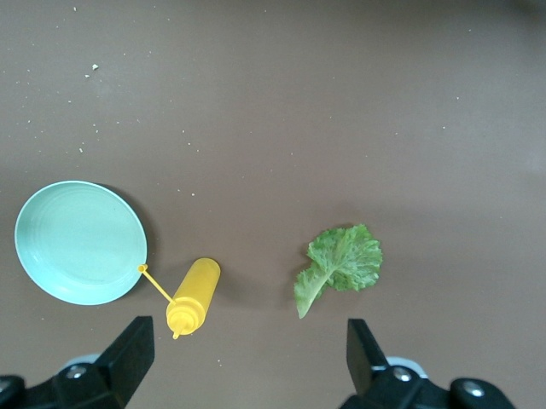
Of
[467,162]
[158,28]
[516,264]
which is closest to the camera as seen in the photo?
[158,28]

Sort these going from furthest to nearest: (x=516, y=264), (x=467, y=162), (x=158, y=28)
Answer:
1. (x=516, y=264)
2. (x=467, y=162)
3. (x=158, y=28)

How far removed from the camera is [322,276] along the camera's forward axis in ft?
1.68

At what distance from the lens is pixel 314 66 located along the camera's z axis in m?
0.47

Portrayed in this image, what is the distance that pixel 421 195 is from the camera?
513 mm

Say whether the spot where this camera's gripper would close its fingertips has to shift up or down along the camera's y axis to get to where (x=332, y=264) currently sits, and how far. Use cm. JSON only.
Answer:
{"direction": "down", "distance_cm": 3.1}

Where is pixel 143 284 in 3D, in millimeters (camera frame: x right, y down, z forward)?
(-215, 128, 538)

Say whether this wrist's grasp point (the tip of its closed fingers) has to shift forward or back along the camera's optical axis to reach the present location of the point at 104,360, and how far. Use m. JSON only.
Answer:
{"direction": "back", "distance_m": 0.050}

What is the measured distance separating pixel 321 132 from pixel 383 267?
24.1 centimetres

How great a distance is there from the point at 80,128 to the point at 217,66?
0.22 metres

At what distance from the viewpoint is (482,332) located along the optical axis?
564 mm

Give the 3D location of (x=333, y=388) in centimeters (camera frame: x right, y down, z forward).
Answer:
(10.3, 32.5, 58.3)

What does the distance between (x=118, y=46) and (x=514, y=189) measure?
0.63m

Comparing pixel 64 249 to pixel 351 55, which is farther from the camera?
pixel 64 249

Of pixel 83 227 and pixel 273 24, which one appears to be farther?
pixel 83 227

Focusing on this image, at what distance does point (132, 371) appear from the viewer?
12.7 cm

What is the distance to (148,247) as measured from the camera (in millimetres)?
525

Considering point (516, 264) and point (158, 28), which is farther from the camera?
point (516, 264)

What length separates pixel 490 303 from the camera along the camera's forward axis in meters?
0.55

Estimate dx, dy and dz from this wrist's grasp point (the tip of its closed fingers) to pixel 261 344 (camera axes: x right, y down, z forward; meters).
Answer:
(-0.013, 0.178, 0.400)

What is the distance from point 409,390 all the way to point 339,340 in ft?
1.66

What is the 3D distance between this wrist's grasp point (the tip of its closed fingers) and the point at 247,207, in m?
0.36

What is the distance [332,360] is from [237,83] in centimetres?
48.3

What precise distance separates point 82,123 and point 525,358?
0.83 meters

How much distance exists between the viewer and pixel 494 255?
53.5 cm

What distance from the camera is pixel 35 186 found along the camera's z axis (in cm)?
50.3

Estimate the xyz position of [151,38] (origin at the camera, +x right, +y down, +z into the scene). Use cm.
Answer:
(-17.4, -23.6, 46.2)
